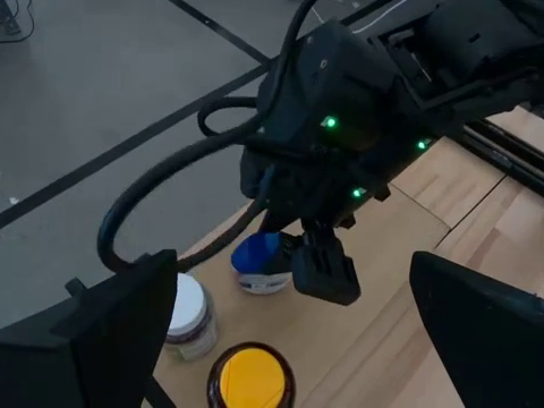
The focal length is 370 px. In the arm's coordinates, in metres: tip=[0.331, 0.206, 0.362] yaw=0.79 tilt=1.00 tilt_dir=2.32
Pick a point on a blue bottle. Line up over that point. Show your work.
Blue bottle: at (263, 261)
Where the gripper would land: (268, 395)
Offset right in the picture ≈ -0.004 m
Offset up in the picture ≈ 0.123 m
Picture right, in the arm's axes = (cos(yaw), sin(yaw)) = (cos(0.79), sin(0.79)) = (0.704, 0.710)
Picture up, in the arm's axes = (-sin(yaw), cos(yaw)) = (-0.710, 0.704)
Move = offset right × picture right + offset up × picture up = -0.004 × (0.704, 0.710) + 0.123 × (-0.710, 0.704) = (-0.090, 0.084) m
New position = tip + move = (0.331, 0.206) + (-0.090, 0.084) = (0.241, 0.290) m
Distance to move = √((-0.090)² + 0.084²) = 0.123 m
Lined up to begin with (within 0.02 m)? 0.123 ≥ 0.02, so no
